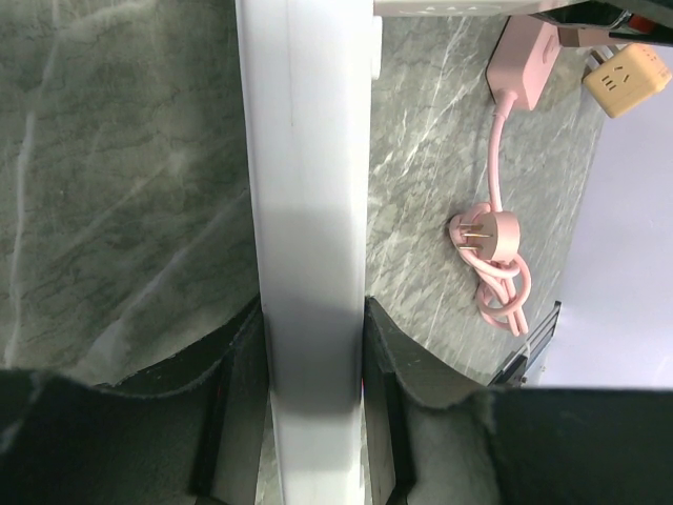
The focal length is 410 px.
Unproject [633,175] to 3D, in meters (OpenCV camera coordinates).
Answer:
(0.453, -0.121, 0.617)

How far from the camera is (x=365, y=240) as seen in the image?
0.371ft

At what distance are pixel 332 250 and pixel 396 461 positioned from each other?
56 mm

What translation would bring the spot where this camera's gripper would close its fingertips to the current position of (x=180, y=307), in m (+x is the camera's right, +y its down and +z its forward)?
(-0.052, 0.002, 0.006)

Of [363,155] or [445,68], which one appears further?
[445,68]

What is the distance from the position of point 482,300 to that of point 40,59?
0.368 metres

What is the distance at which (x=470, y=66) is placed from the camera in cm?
26.6

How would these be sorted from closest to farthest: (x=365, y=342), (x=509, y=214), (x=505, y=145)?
(x=365, y=342) < (x=509, y=214) < (x=505, y=145)

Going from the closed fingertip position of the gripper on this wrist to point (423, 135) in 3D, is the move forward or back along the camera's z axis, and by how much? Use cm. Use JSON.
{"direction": "forward", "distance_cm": 9.8}

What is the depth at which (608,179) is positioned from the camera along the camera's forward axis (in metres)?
0.640

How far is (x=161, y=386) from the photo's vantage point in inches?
2.73

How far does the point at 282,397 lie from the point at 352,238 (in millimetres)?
56

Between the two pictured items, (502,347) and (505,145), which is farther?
(502,347)

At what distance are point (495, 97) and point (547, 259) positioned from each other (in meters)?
0.367

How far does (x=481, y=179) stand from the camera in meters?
0.330

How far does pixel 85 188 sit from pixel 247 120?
5.8 centimetres

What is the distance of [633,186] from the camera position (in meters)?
0.621

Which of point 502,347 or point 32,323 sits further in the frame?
point 502,347

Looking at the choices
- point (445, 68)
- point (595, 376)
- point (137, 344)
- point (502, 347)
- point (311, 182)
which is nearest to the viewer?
point (311, 182)

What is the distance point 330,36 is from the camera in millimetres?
90

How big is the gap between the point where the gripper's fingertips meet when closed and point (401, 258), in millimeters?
131

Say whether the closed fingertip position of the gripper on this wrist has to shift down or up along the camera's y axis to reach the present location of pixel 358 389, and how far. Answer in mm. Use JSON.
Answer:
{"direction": "down", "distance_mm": 24}

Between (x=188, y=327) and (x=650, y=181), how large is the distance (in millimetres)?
703

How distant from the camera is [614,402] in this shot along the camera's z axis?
0.033 meters

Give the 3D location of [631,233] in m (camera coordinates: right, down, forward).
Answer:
(0.465, -0.035, 0.639)

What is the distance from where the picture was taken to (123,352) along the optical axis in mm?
143

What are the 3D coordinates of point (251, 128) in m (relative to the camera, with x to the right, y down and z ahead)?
(-0.020, -0.030, 0.098)
